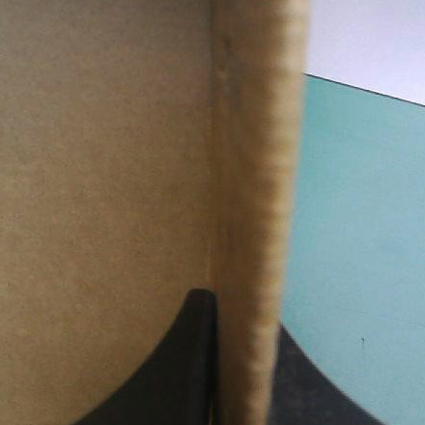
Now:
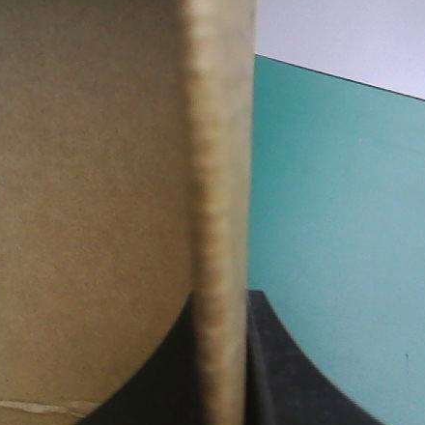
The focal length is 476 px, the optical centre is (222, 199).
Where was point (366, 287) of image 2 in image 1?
[326, 275]
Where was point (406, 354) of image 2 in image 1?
[363, 338]
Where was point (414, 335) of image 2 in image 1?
[371, 320]
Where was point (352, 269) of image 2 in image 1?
[313, 257]
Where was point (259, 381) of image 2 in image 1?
on the gripper
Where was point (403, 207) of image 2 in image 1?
[362, 198]
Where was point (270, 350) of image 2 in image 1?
on the gripper
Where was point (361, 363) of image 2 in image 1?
[321, 347]
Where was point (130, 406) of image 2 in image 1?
on the gripper
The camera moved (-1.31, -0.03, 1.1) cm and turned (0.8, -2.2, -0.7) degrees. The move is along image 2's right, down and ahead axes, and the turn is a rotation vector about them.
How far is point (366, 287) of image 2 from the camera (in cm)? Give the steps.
In image 1: (326, 275)
Lens distortion: small
Without the rotation = (326, 275) rotated by (-0.8, 2.2, 0.7) degrees = (345, 284)
Shift in x = 345 - 366 = -21 px
Pixels from centre = 345 - 222 = 123 px
Depth = (focal length * move right - pixels from centre * move ahead) / shift = (476 * (-1.31) - 123 * 1.1) / (-21) = (-623.56 - 135.3) / (-21) = -758.86 / (-21) = 36.1 cm
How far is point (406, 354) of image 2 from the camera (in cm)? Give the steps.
In image 1: (363, 338)
Lens distortion: small
Without the rotation = (363, 338) rotated by (-0.8, 2.2, 0.7) degrees = (382, 349)
Shift in x = 382 - 406 = -24 px
Pixels from centre = 382 - 222 = 160 px
Depth = (focal length * move right - pixels from centre * move ahead) / shift = (476 * (-1.31) - 160 * 1.1) / (-24) = (-623.56 - 176) / (-24) = -799.56 / (-24) = 33.3 cm
